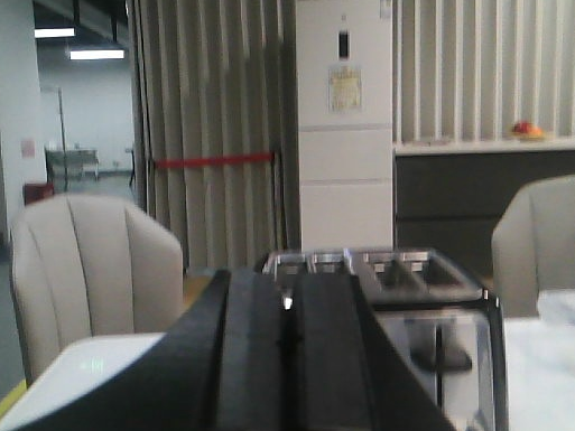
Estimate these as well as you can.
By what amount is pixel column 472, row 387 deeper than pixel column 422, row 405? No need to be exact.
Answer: around 465 millimetres
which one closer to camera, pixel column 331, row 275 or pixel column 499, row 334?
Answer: pixel column 331, row 275
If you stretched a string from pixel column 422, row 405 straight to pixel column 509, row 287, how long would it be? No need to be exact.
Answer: around 1725 millimetres
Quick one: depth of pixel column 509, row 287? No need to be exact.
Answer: around 1667 millimetres
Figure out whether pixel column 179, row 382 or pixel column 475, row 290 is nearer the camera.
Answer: pixel column 179, row 382
